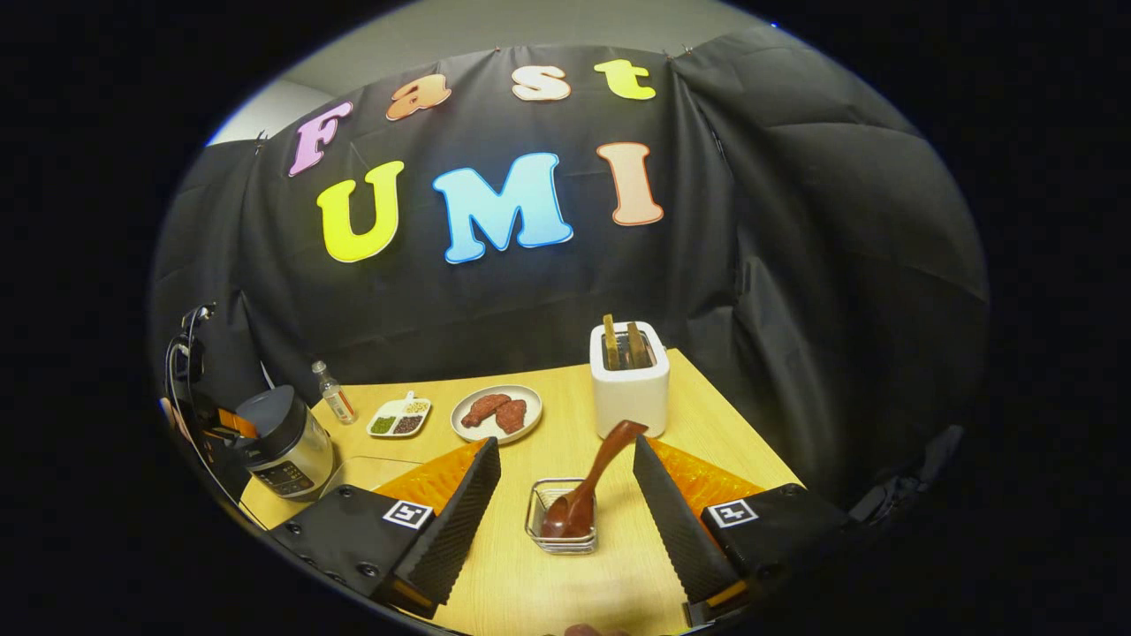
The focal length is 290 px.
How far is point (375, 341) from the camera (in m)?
0.798
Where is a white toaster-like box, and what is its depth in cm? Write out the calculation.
Location: (630, 391)
Opposite edges: (592, 379), (668, 378)
Size in the image = sqrt((668 - 592)^2 + (379 - 378)^2) = 76 px
Real size ≈ 11.7 cm
Distance from the camera = focal length * real size / size in the image = 290 * 11.7 / 76 = 44.6 cm
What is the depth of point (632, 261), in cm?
84.9
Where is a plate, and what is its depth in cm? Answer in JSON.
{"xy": [519, 391], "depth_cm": 64.4}
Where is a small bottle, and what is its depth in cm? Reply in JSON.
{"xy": [331, 391], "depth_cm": 53.5}
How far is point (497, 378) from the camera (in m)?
0.774
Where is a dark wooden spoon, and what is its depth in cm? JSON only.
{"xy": [567, 522], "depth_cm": 23.8}
